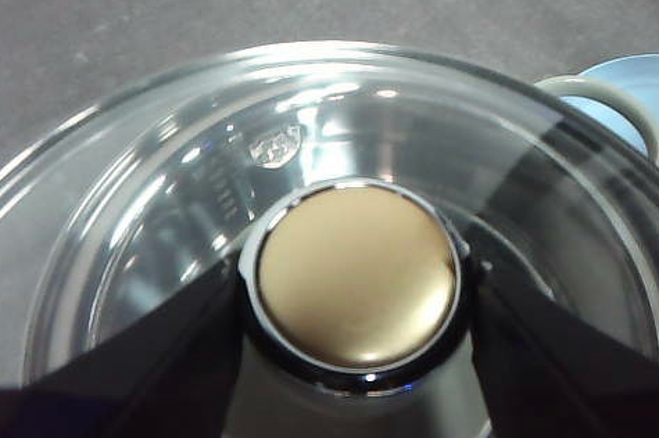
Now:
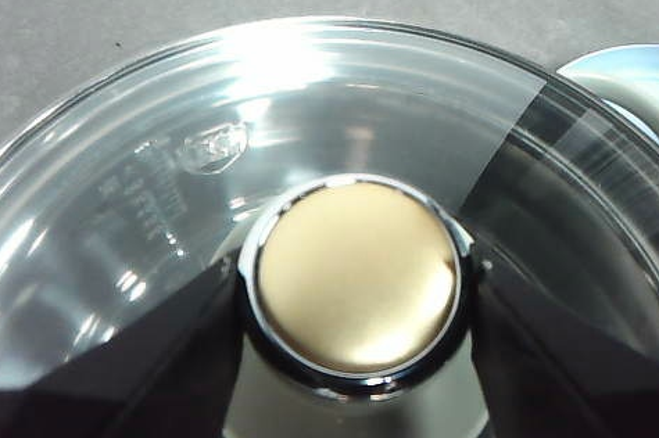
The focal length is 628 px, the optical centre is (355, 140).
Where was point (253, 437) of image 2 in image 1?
moved
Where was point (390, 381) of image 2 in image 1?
moved
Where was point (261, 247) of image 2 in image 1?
moved
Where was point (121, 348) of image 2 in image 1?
on the gripper
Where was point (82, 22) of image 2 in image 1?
[165, 49]
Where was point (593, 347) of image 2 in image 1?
on the gripper
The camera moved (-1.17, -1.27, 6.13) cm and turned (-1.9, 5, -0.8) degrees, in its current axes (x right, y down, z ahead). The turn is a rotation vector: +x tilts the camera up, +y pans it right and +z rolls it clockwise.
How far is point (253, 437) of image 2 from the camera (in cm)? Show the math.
Match in image 1: it moved, so can't triangulate
Estimated depth ≈ 11.8 cm
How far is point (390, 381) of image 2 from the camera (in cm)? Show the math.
Match in image 1: it moved, so can't triangulate
Estimated depth ≈ 10.4 cm
